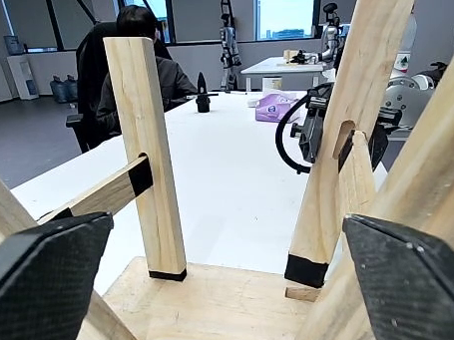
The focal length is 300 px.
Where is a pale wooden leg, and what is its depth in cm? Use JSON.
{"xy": [131, 56], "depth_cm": 23.3}
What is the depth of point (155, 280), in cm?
30.2
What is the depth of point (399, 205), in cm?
10.0
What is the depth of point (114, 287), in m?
0.30
